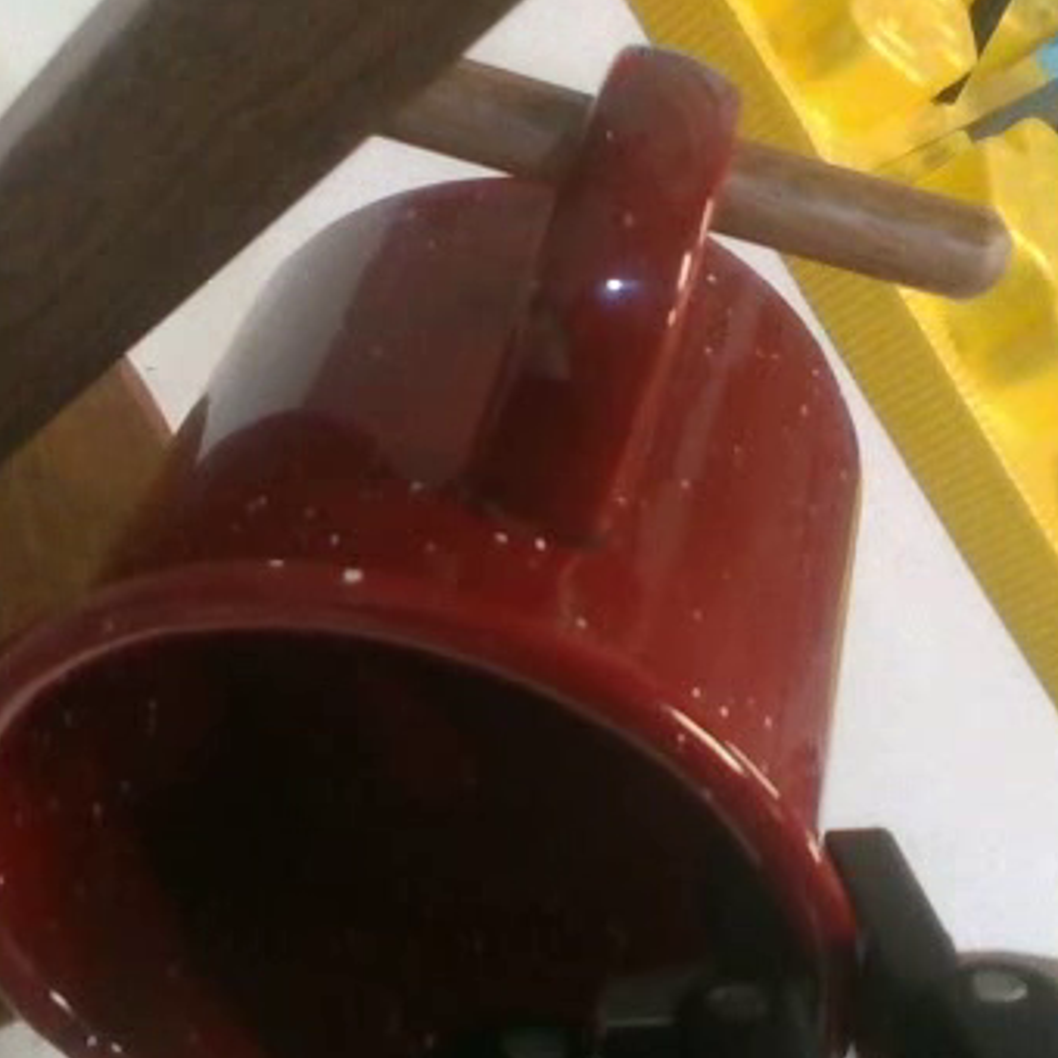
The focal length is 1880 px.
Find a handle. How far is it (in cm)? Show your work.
Location: (639, 185)
Opposite edges: (536, 528), (680, 58)
Span in the image = sqrt((680 - 536)**2 + (528 - 58)**2) = 492 px
True span ~ 4.3 cm
Distance from the camera = focal length * true span / span in the image = 1880 * 4.3 / 492 = 16.4 cm
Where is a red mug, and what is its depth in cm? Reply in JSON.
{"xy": [427, 729], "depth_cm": 23.7}
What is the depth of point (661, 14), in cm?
76.2
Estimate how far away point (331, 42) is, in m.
0.17
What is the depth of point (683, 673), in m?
0.15
